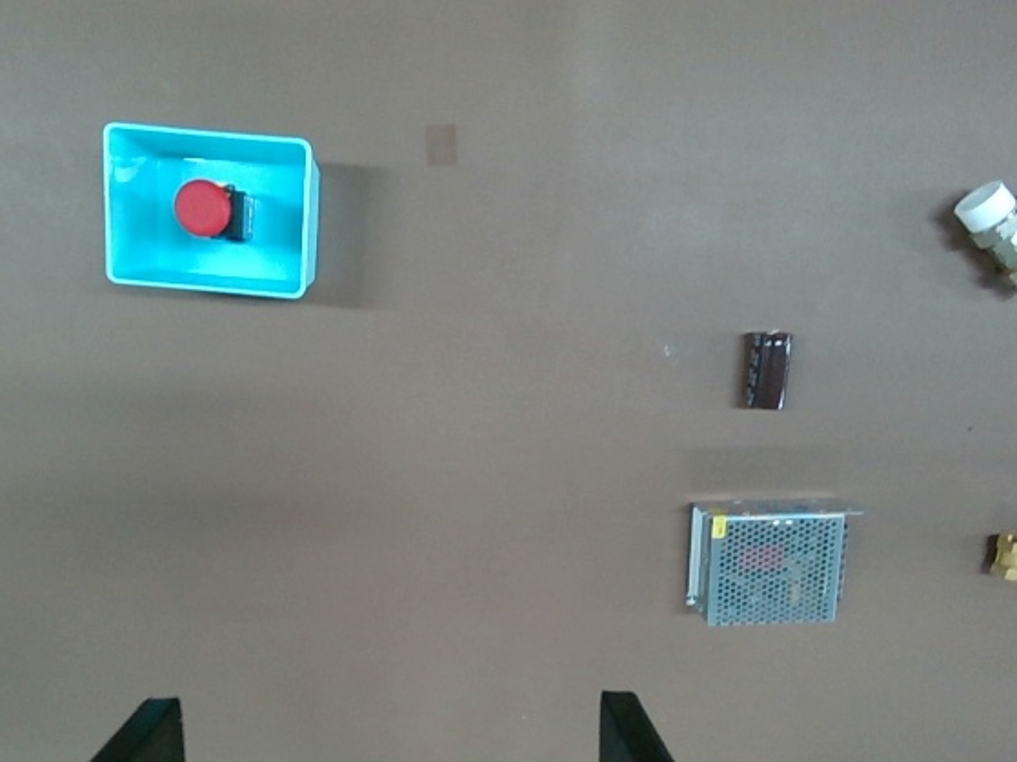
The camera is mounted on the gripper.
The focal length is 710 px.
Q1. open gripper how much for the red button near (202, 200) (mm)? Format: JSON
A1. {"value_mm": 38}

